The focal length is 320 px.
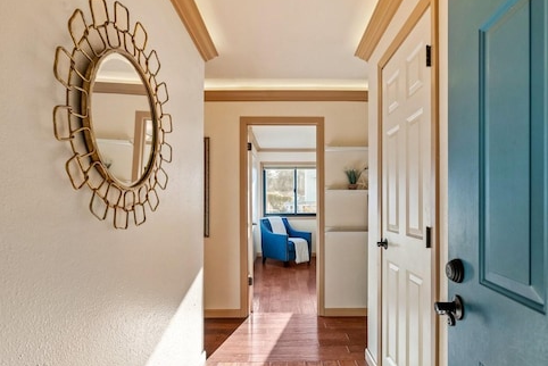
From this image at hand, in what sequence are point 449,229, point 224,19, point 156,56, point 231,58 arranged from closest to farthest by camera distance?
point 449,229, point 156,56, point 224,19, point 231,58

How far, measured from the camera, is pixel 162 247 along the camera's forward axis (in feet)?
5.35

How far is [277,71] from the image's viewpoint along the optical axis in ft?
10.1

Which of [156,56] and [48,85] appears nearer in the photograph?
[48,85]

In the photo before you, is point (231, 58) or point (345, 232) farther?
point (345, 232)

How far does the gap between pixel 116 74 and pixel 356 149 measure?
262 cm

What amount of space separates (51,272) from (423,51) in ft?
5.48

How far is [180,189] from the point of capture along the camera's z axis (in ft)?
6.29

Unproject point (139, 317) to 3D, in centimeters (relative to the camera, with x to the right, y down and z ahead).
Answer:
(-57, 58, 136)

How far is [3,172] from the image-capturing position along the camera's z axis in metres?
0.75

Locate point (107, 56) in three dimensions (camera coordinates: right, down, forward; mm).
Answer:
(-559, -424, 1144)

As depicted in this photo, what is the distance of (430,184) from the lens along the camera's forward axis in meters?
1.40

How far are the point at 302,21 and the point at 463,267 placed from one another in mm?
1981

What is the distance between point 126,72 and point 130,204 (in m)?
0.52

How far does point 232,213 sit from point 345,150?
1.37 m

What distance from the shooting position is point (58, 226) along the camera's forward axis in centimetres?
92

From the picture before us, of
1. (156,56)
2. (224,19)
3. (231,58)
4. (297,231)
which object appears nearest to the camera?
(156,56)

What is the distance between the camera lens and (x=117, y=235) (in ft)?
4.02

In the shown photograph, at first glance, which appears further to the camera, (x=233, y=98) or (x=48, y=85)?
(x=233, y=98)

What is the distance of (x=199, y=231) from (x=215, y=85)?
181 cm

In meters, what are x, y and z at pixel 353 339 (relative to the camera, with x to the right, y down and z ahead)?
(0.71, 1.39, 2.74)

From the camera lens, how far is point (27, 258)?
31.6 inches

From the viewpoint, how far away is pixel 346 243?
11.0ft
